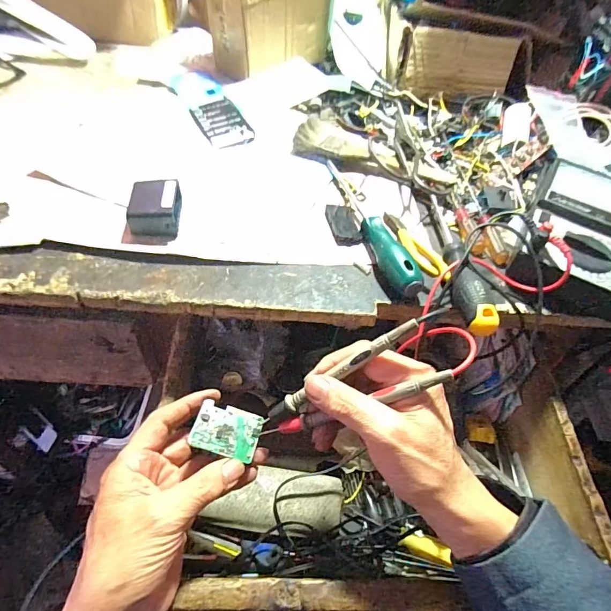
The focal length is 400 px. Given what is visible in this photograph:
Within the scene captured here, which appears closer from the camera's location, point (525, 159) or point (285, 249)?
point (285, 249)

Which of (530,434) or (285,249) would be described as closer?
(285,249)

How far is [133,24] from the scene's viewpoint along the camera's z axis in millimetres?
581

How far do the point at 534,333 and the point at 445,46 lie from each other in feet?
1.239

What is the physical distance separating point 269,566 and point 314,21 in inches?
25.75

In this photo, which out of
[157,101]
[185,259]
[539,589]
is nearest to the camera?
[539,589]

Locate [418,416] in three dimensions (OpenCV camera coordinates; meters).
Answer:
(0.075, 0.073, 0.266)

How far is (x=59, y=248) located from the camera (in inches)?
13.97

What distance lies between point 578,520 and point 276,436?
0.285 m

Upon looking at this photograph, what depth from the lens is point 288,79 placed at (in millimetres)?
560

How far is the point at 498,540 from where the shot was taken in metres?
0.253

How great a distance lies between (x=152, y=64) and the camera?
579 mm

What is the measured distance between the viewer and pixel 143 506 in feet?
0.850

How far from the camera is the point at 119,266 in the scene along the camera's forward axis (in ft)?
1.143

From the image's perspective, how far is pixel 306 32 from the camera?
556 mm

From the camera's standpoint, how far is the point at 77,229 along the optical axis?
370 mm

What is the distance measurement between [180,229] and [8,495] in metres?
0.757

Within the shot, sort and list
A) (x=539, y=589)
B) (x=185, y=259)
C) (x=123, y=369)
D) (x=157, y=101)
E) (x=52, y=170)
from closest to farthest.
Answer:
1. (x=539, y=589)
2. (x=185, y=259)
3. (x=52, y=170)
4. (x=123, y=369)
5. (x=157, y=101)

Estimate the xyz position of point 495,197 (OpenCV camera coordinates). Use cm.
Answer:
(21.1, -12.0, 44.7)

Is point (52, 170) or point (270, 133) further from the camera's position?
point (270, 133)

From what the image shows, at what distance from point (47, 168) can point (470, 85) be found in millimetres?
526

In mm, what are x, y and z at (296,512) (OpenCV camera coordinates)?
(-9, 195, 380)

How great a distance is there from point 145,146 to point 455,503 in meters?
0.461
